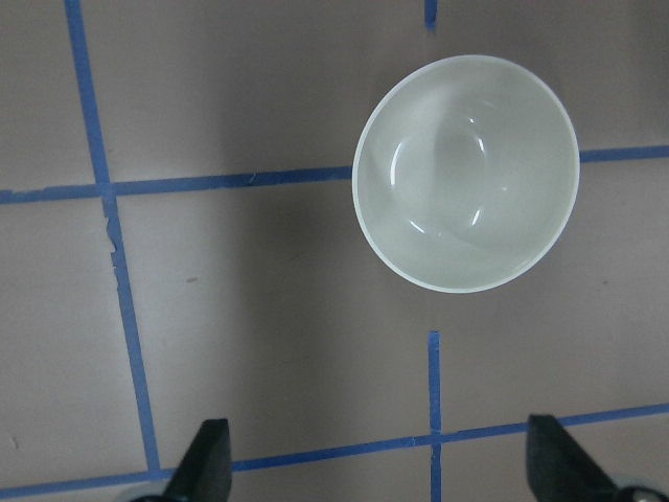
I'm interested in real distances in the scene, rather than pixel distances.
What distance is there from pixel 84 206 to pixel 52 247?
4.0 cm

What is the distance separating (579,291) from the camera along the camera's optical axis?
43.1 centimetres

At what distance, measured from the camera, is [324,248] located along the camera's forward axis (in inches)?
15.35

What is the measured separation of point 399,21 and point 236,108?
0.132m

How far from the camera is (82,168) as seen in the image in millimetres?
351

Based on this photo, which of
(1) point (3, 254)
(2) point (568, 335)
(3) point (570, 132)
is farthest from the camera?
(2) point (568, 335)

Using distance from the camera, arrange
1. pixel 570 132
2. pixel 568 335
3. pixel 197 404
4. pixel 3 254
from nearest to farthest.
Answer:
1. pixel 570 132
2. pixel 3 254
3. pixel 197 404
4. pixel 568 335

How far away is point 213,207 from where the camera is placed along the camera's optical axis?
0.370 meters

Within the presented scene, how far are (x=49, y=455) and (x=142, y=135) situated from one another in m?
0.280

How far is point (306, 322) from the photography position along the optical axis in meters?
0.405

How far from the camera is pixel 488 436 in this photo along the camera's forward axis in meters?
0.459

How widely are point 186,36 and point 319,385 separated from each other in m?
0.291

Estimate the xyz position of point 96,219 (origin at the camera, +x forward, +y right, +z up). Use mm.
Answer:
(361, -182, 22)

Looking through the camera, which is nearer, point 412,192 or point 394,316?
point 412,192

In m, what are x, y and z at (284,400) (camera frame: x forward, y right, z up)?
(0.421, -0.050, -0.130)

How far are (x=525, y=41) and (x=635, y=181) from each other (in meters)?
0.153

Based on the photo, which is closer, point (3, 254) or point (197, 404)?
point (3, 254)

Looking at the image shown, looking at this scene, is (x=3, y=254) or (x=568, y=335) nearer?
(x=3, y=254)

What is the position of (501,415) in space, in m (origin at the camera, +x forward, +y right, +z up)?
(0.454, 0.147, -0.155)

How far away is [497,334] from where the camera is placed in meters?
0.431

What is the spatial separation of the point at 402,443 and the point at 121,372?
253mm

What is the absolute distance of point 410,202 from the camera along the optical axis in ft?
1.270

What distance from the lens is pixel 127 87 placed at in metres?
0.340
